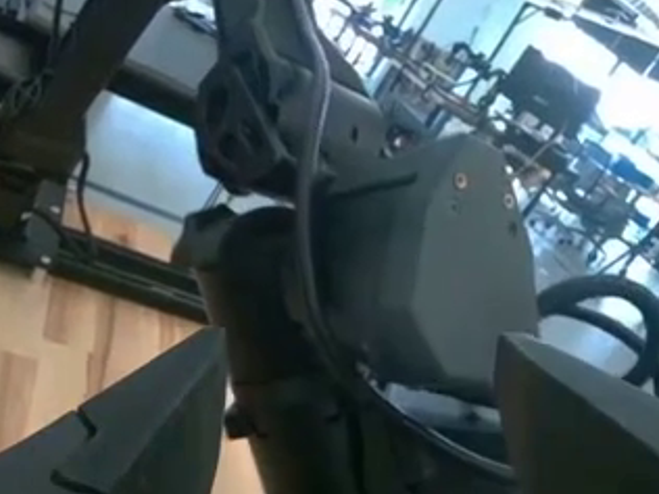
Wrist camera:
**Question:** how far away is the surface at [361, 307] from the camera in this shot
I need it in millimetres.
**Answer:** about 208 mm

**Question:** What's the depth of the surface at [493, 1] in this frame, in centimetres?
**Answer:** about 532.1 cm

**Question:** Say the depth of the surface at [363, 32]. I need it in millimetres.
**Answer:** about 5318 mm

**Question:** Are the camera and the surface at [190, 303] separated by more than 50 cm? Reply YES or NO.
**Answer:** YES

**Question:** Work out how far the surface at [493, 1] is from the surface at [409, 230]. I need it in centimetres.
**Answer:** about 561.5 cm

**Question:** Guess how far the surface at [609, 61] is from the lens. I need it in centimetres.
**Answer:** about 521.9 cm

